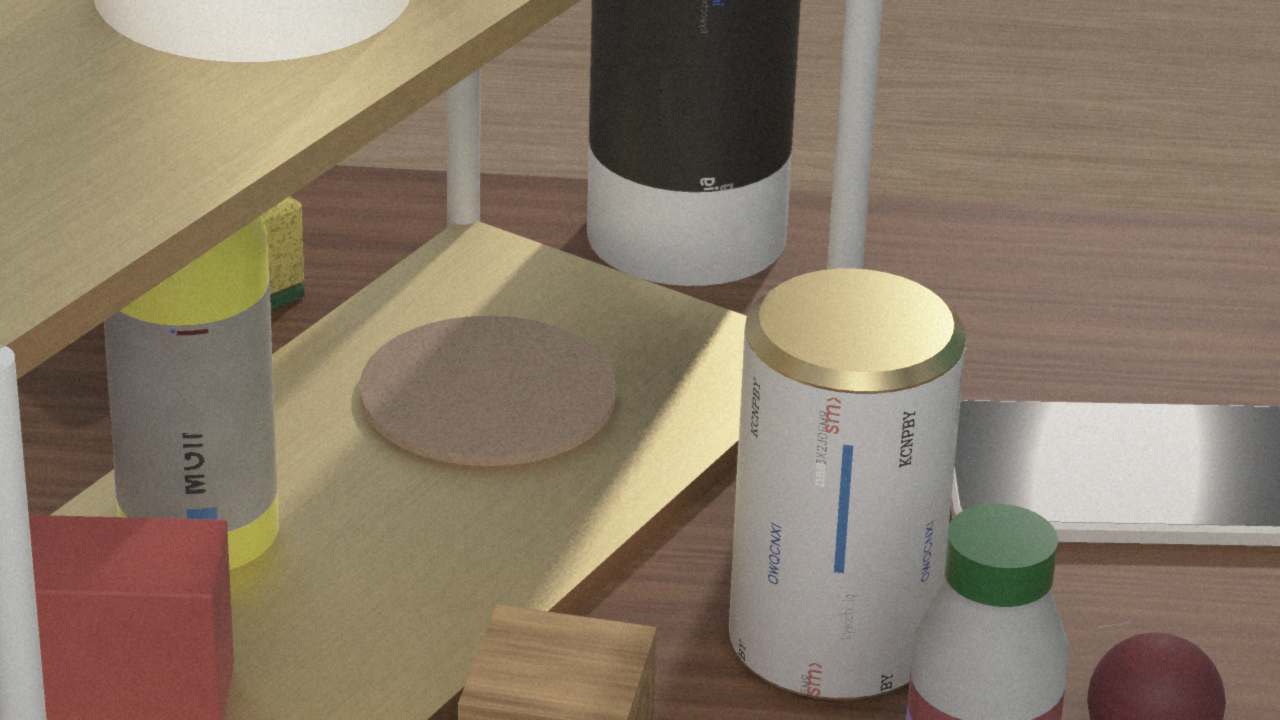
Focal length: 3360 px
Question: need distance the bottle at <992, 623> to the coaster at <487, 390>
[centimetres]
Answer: 29.3

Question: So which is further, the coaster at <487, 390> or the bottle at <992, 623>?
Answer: coaster

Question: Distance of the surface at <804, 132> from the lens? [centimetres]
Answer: 287.5

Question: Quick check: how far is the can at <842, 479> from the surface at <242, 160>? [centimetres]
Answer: 23.0

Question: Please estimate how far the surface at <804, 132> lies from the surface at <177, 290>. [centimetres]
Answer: 189.2

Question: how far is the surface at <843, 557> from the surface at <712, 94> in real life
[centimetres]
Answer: 25.3

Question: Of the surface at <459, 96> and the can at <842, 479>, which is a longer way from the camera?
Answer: surface at <459, 96>

